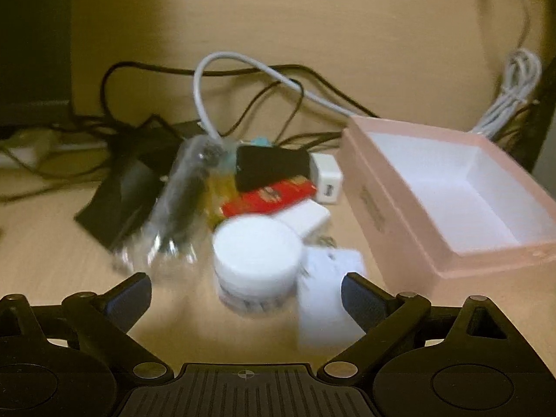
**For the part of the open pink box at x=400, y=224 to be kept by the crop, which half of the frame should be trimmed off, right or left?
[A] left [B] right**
[A] left

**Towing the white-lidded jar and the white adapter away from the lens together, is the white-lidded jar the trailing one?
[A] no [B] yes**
[B] yes

